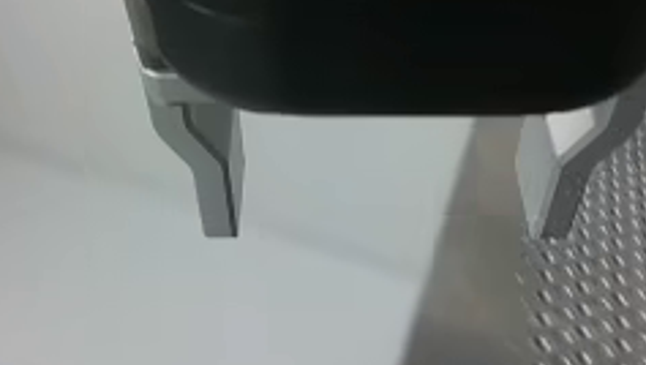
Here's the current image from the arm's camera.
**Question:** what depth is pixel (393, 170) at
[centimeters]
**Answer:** It's roughly 145.9cm from the lens.

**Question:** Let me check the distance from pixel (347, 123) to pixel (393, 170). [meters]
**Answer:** Estimated: 0.116m.

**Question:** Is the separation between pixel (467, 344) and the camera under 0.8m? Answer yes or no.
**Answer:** Yes.

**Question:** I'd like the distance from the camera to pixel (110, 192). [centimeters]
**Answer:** About 161.7cm from the camera.

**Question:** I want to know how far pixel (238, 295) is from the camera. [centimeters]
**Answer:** The depth is 142.3cm.

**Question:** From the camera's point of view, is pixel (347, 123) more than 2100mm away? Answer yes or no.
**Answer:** No.

